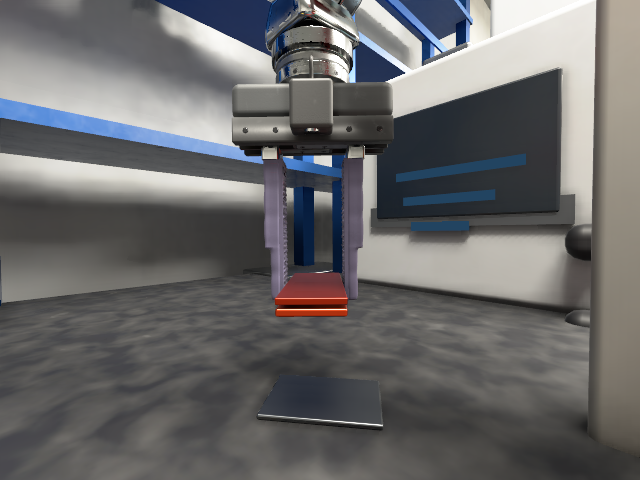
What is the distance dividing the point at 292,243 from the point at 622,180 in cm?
121.5

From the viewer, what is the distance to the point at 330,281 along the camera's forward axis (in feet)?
0.899

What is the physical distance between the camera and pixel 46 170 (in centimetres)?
78.9

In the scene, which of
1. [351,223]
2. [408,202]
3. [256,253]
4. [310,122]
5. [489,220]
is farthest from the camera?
[256,253]

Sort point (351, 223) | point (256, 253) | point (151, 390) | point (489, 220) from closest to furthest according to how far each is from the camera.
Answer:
point (351, 223) → point (151, 390) → point (489, 220) → point (256, 253)

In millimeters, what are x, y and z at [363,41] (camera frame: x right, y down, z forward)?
(158, -719, 1095)

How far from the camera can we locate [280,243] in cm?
25.4

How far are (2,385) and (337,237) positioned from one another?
0.882m

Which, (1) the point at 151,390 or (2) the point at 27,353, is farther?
(2) the point at 27,353

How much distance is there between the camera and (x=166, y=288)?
80.9 centimetres

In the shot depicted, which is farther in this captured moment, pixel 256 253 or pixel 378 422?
pixel 256 253

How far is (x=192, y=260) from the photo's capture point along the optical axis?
1.057 m

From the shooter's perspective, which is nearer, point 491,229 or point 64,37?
point 491,229

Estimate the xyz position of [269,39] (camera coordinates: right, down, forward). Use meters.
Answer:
(-0.042, -0.168, 0.254)

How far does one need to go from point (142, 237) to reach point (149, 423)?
0.839 meters

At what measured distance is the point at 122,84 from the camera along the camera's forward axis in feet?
2.964

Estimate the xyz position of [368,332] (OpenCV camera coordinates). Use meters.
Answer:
(0.072, 0.137, 0.448)

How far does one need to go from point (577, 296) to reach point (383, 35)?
1889mm

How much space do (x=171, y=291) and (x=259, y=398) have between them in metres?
0.590

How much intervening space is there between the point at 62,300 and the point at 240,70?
97.5cm

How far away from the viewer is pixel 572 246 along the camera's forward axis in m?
0.477

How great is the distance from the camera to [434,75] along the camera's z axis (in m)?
0.682

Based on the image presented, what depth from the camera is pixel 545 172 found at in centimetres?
53.3
